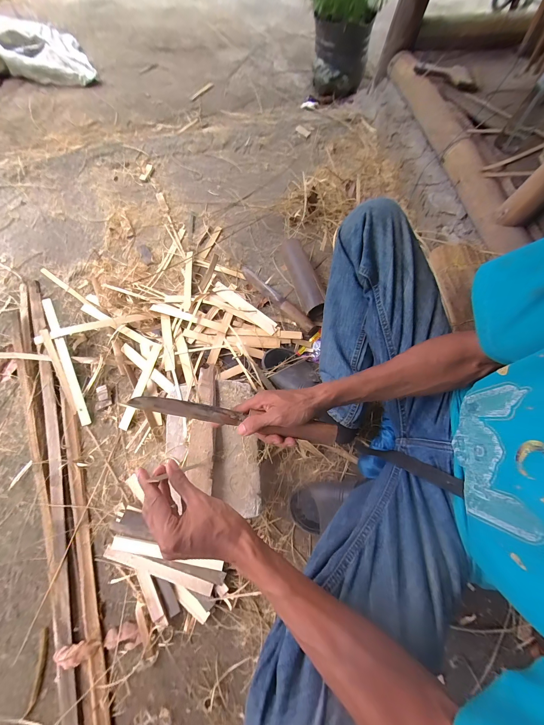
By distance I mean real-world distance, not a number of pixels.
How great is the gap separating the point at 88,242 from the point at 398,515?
106.6cm

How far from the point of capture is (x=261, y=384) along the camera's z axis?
64.6 centimetres

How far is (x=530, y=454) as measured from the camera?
0.230m

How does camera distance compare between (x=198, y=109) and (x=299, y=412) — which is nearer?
(x=299, y=412)

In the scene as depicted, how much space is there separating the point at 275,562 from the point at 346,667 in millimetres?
100

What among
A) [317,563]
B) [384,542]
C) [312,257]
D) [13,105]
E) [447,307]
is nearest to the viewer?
[384,542]

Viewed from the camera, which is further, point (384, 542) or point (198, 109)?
point (198, 109)

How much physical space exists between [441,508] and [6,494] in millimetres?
860

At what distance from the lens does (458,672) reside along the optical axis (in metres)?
0.501

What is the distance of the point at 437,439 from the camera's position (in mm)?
398

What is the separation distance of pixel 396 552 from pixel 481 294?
0.351m

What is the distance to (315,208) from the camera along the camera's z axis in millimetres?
829

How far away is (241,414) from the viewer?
382 mm

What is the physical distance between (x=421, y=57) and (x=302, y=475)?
131.8 centimetres

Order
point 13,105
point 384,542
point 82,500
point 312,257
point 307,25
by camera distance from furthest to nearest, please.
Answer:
point 307,25 > point 13,105 > point 312,257 > point 82,500 > point 384,542

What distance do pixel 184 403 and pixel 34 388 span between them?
0.529 metres

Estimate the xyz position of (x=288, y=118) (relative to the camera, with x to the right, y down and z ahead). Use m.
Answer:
(0.069, -1.020, 1.082)

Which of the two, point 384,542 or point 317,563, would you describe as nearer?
point 384,542

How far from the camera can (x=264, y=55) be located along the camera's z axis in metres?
1.196

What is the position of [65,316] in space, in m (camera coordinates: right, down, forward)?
(-0.589, -0.131, 0.738)

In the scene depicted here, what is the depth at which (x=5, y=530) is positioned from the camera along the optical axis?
1.852ft

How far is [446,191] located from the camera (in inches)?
30.74

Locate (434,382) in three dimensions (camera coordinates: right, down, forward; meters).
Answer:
(0.230, 0.028, 0.368)
